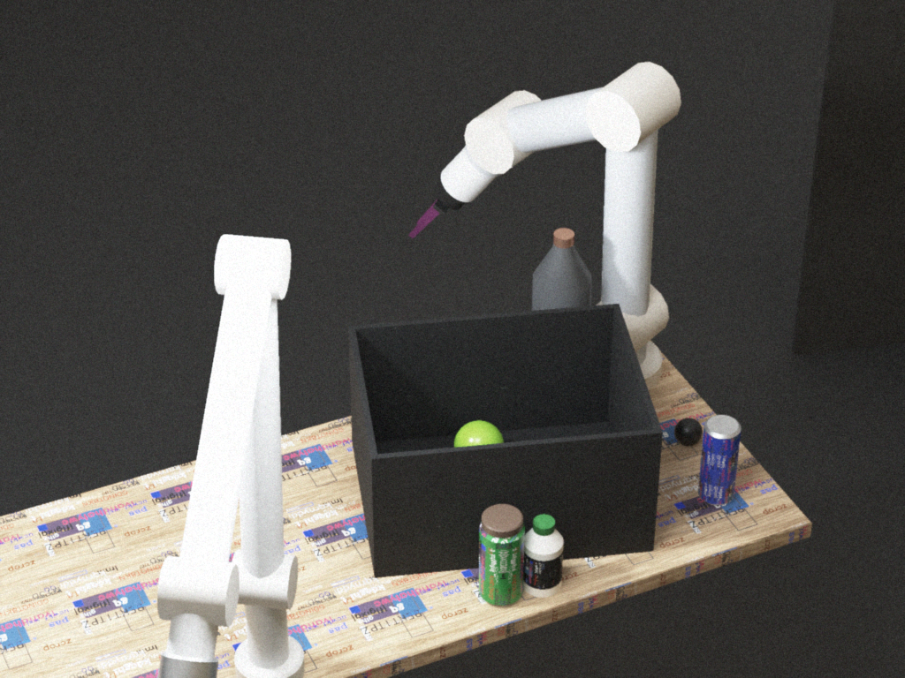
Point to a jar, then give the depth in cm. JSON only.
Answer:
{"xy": [501, 554], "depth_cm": 302.6}

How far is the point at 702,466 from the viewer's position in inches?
127.29

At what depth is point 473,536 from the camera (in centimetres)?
311.4

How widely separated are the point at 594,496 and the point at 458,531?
19.5 cm

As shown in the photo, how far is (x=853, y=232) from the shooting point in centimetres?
461.2

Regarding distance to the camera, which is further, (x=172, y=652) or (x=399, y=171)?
(x=399, y=171)

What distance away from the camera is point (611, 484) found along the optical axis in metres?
3.091

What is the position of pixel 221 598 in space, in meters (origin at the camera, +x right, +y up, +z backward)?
(-0.252, -0.282, -2.431)

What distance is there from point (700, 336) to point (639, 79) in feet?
5.625

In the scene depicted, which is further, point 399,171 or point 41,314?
point 399,171

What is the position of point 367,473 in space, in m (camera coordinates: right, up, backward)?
(-0.119, -0.187, -3.105)

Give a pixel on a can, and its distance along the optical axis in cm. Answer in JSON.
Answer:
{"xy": [718, 459], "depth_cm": 320.2}

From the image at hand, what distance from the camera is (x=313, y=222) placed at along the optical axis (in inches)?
204.00

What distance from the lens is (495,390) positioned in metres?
3.339

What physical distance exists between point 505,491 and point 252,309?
0.621m

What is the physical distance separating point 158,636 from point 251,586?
25.6 cm

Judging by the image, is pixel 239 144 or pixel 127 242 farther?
pixel 239 144

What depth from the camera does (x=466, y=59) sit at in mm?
5776

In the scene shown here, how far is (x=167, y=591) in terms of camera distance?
7.998 feet
